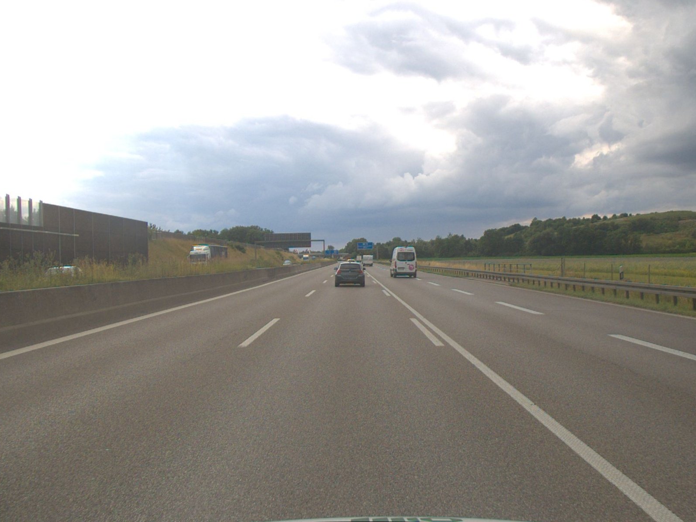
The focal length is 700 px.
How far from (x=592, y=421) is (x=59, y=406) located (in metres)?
5.52

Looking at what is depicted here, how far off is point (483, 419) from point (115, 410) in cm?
380

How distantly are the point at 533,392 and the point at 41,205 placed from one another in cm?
6246

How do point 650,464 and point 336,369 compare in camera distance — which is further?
point 336,369

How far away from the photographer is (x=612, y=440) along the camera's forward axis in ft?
19.7

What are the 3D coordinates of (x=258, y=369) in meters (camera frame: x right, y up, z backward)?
(-1.27, -1.47, -10.01)

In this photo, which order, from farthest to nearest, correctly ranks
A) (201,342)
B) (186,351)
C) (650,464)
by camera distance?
(201,342) > (186,351) > (650,464)

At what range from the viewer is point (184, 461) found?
551 centimetres

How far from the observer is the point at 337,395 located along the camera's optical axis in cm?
813

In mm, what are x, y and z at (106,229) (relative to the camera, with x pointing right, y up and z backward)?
(-26866, 3385, -79074)

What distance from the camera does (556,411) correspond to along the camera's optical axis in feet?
23.6

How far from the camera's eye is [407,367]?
1019 centimetres

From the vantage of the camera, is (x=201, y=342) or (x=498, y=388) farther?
(x=201, y=342)

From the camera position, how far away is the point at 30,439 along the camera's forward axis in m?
6.23

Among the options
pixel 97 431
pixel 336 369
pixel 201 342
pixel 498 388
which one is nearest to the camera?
pixel 97 431

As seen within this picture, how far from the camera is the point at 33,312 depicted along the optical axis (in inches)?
557

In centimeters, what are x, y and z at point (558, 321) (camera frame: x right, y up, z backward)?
(537, -148, -1780)

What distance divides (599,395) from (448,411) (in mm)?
2030

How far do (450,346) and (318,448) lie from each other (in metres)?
7.04

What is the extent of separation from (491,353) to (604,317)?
8.67 metres

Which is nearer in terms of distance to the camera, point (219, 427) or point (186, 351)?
point (219, 427)

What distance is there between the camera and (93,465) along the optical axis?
5.46m

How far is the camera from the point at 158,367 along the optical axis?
10.3m
